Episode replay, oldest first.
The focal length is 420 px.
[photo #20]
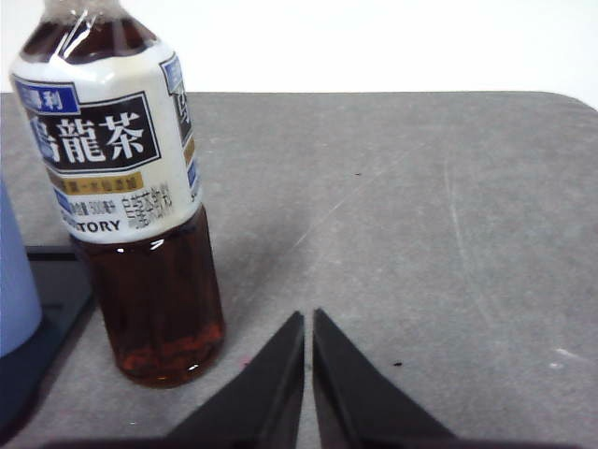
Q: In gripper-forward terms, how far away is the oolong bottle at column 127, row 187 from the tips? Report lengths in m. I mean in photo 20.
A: roughly 0.060 m
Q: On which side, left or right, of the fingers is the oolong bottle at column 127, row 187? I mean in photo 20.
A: left
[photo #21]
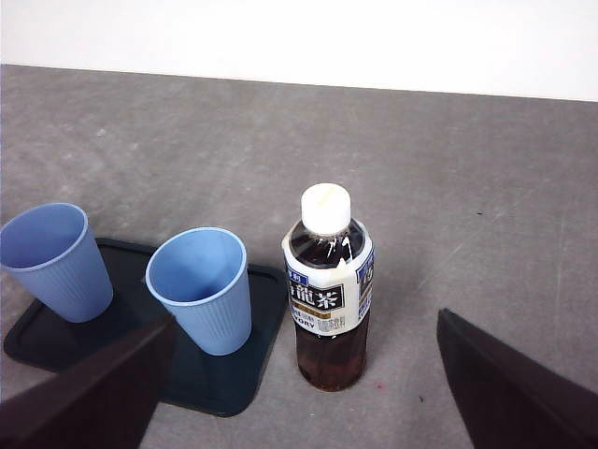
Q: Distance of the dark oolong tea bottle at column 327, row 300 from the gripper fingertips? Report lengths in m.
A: roughly 0.157 m
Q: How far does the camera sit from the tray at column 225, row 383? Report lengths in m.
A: roughly 0.383 m
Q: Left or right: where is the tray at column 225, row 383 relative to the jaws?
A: left
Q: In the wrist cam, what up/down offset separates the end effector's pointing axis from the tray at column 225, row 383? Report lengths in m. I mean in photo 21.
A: down by 0.202 m
